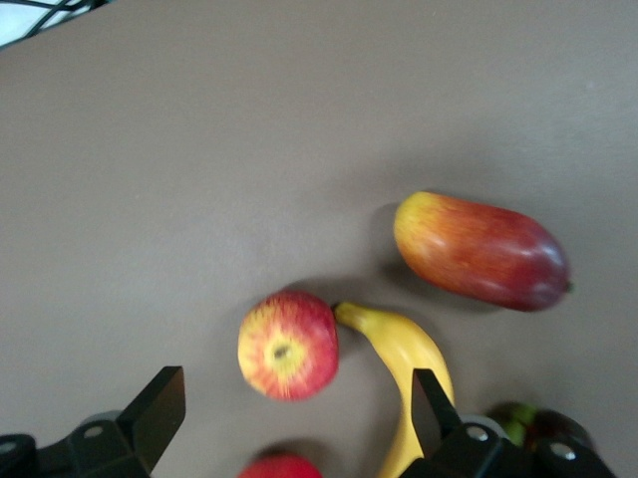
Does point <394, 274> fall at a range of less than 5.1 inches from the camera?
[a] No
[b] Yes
a
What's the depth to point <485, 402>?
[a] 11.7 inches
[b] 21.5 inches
a
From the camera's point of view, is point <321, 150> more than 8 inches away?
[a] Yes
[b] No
a
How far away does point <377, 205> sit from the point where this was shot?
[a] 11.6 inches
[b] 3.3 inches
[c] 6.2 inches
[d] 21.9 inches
a
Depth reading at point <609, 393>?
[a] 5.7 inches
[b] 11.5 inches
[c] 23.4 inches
b
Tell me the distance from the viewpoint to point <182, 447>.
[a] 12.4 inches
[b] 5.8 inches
a
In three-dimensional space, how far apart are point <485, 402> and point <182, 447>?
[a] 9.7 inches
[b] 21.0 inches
a
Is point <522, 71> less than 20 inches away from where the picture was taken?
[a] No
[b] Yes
b
